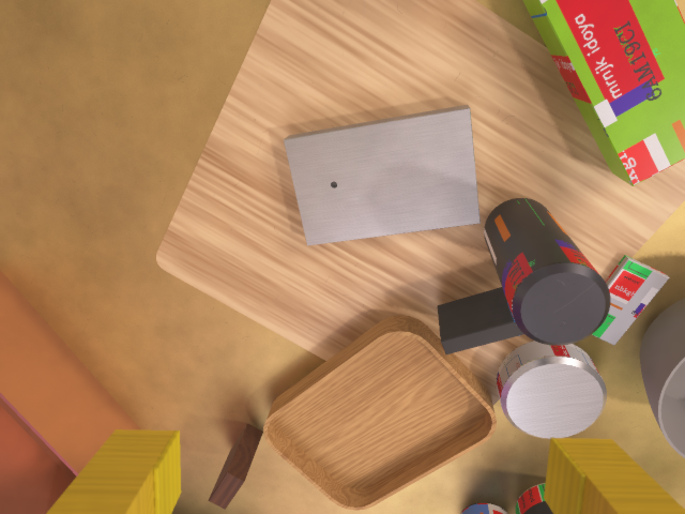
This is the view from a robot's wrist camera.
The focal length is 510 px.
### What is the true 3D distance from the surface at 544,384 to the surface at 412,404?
12.3 cm

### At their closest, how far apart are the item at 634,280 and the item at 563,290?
5.9 cm

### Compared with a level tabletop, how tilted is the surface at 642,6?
0°

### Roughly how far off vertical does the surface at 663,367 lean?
5°

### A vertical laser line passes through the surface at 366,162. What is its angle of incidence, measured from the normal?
0°

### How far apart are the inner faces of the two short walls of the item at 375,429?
18.6 cm

